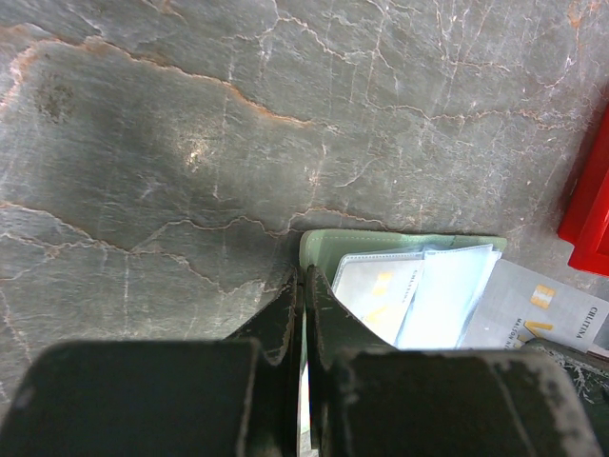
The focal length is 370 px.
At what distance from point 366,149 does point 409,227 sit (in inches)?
2.07

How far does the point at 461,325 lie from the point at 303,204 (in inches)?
5.75

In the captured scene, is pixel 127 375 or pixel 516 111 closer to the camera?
pixel 127 375

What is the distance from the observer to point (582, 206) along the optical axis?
0.258 meters

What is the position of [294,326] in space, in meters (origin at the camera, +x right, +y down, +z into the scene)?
(-0.004, 0.024, 0.092)

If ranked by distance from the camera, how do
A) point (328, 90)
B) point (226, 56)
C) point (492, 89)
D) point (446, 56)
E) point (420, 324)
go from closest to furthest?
point (226, 56) → point (328, 90) → point (446, 56) → point (492, 89) → point (420, 324)

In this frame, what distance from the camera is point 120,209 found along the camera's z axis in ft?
0.361

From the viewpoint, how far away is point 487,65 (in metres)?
0.170

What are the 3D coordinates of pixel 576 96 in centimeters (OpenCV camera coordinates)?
(16.0, -8.0, 22.2)

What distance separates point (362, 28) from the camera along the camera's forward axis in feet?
0.424

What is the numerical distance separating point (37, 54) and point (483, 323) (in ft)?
0.788

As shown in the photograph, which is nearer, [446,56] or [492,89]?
[446,56]

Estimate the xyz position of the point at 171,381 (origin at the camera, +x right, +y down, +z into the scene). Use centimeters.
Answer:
(-1.2, 1.3, 3.2)

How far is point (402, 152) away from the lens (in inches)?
6.40

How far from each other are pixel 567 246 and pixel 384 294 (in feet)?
0.723

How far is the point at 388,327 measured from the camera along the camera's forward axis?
0.187 m

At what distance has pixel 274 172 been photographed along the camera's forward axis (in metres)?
0.133

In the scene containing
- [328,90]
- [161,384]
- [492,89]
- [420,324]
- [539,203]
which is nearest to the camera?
[161,384]

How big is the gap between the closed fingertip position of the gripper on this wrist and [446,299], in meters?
0.099

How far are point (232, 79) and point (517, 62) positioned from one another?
14.6cm

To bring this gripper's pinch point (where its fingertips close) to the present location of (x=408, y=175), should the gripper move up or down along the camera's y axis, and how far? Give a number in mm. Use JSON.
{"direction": "up", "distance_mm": 44}

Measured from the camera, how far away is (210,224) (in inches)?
5.02

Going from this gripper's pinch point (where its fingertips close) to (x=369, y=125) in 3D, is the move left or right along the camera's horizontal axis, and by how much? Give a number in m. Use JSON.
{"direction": "right", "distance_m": 0.026}

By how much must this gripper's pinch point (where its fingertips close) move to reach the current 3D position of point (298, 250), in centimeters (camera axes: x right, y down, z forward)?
(-0.3, -1.1, 0.3)

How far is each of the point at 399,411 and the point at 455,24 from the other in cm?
16.4

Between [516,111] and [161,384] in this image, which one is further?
[516,111]

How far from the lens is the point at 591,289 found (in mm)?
384
